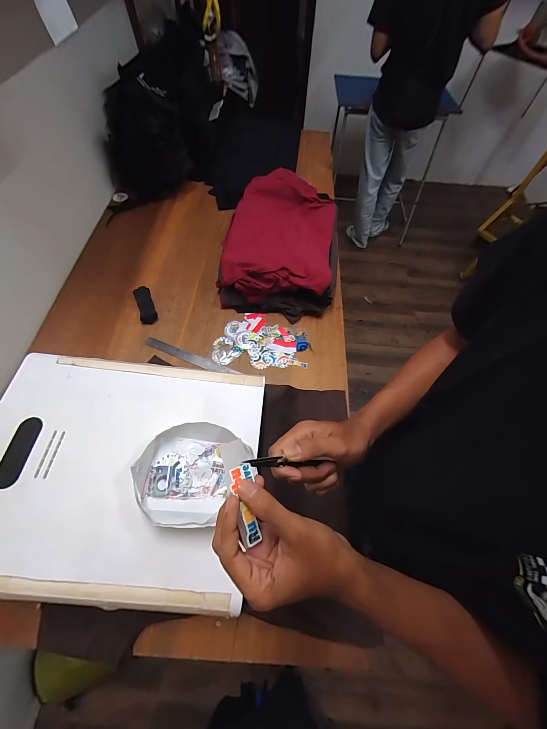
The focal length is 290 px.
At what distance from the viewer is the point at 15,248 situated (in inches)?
31.41

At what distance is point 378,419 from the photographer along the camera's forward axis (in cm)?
36.6

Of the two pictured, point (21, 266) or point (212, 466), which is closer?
point (212, 466)

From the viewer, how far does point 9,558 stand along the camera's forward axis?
0.44 m

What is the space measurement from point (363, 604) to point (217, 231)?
43.71 inches

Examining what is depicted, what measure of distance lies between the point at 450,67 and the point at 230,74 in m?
1.10

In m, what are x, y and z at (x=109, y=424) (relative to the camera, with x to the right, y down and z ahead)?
(-0.310, 0.113, 0.545)

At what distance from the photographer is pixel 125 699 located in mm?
1036

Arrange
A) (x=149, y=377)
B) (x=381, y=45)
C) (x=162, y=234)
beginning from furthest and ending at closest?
(x=381, y=45) > (x=162, y=234) > (x=149, y=377)

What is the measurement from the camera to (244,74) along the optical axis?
1.63 metres

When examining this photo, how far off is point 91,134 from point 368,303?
1.65 meters

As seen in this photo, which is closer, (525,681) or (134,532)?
(525,681)

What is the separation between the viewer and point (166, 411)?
57.0cm

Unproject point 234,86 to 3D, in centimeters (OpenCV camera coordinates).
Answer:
(-21.4, -153.6, 158.6)

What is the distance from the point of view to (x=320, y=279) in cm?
81.4

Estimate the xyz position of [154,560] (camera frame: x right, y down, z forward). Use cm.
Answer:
(-18.5, 30.4, 44.7)

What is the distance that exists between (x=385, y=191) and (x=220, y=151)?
135.9 centimetres

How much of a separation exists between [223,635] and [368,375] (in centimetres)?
139.0

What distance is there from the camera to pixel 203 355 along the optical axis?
0.82m

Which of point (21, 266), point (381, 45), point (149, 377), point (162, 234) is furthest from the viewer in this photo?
point (381, 45)

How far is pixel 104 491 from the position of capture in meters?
0.49

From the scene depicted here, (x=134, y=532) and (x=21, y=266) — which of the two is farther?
(x=21, y=266)

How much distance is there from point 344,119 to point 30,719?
3198 mm
